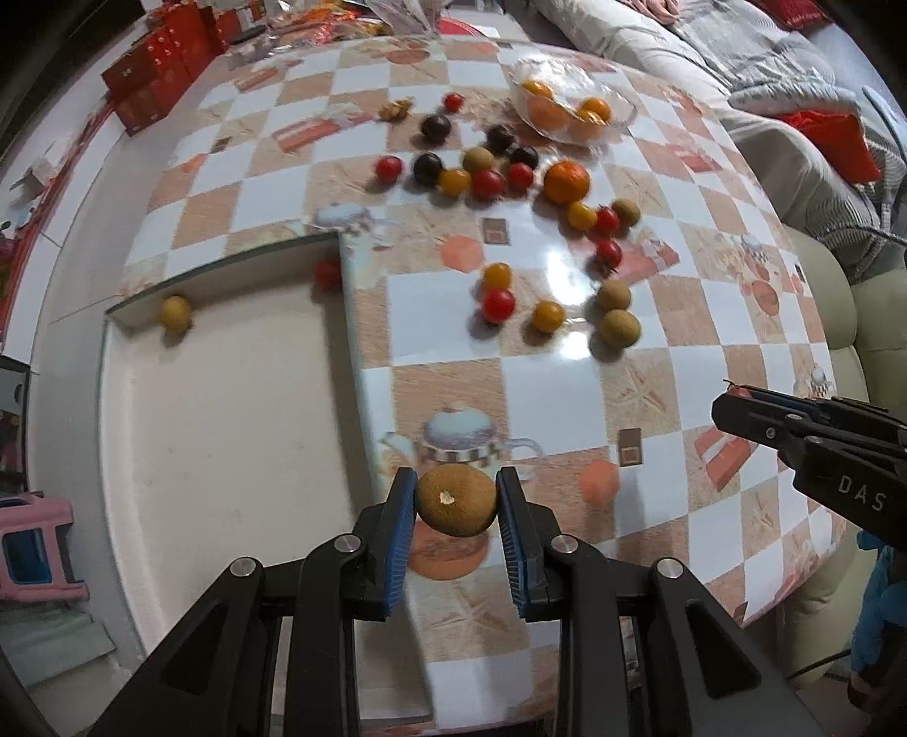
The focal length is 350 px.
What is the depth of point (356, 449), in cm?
19.3
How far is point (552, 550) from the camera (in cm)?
7.6
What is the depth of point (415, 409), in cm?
20.5
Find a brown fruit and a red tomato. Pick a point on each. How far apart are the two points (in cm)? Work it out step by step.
Brown fruit: pixel (454, 497), depth ≈ 10.6 cm
Red tomato: pixel (499, 303), depth ≈ 20.4 cm
Difference across the image ≈ 8.8 cm
Depth difference = 20.4 - 10.6 = 9.8 cm
Total distance = sqrt(difference across the image^2 + depth difference^2) = sqrt(8.8^2 + 9.8^2) = 13.2 cm
